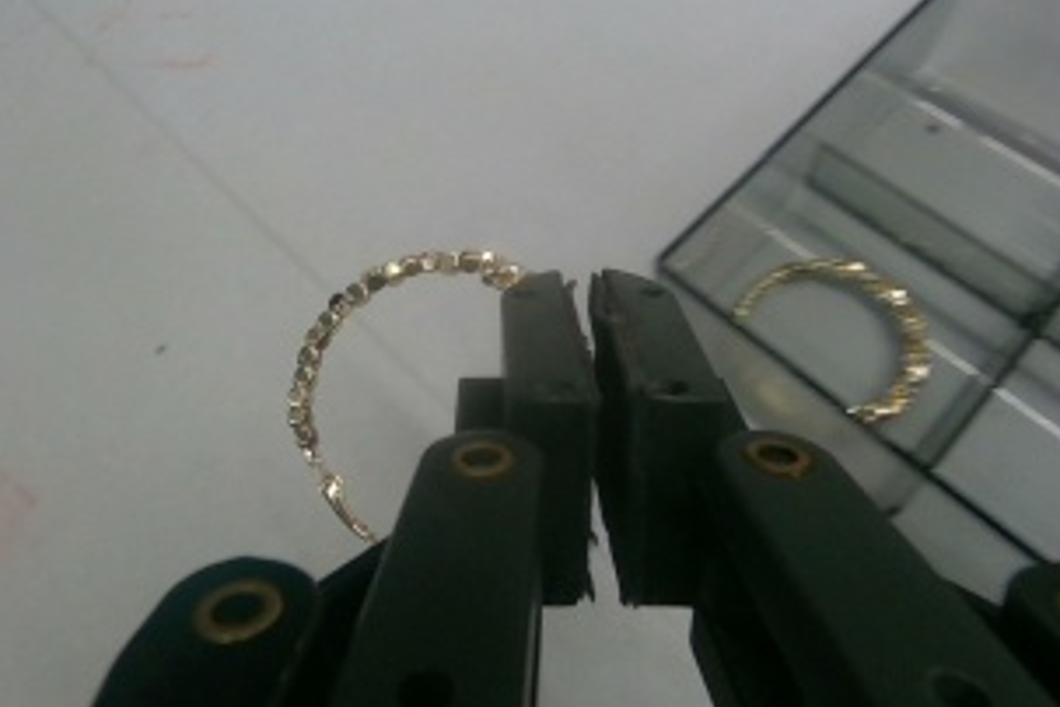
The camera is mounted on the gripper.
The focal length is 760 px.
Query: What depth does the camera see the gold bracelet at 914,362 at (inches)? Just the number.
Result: 6.9
